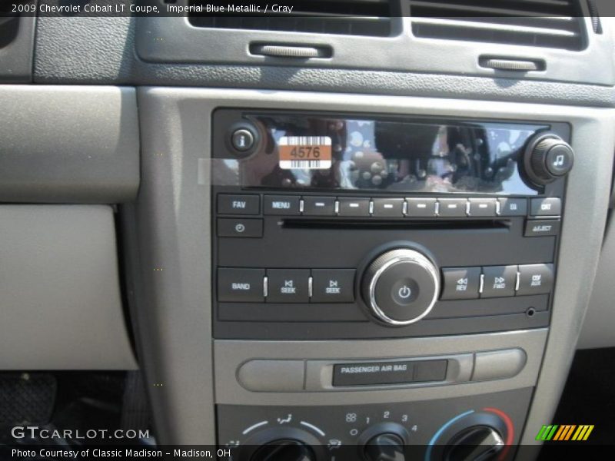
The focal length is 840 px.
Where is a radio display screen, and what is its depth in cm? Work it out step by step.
Location: (387, 154)
Endpoints: (227, 164), (520, 157)
Apparent size = √((520 − 227)² + (164 − 157)²) = 293 px
Actual size ≈ 15.4 cm
Distance from the camera = focal length × actual size ÷ apparent size = 840 × 15.4 ÷ 293 = 44.2 cm
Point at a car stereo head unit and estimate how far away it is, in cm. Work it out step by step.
Location: (383, 223)
Endpoints: (214, 229), (559, 220)
Apparent size = √((559 − 214)² + (229 − 220)²) = 345 px
Actual size ≈ 18.3 cm
Distance from the camera = focal length × actual size ÷ apparent size = 840 × 18.3 ÷ 345 = 44.6 cm
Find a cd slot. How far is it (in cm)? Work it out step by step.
Location: (397, 223)
Endpoints: (281, 223), (509, 223)
Apparent size = 509 − 281 = 228 px
Actual size ≈ 12.2 cm
Distance from the camera = focal length × actual size ÷ apparent size = 840 × 12.2 ÷ 228 = 44.9 cm
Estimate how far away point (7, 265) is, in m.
0.473
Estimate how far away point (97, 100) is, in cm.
43.0
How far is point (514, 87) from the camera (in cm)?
44.6
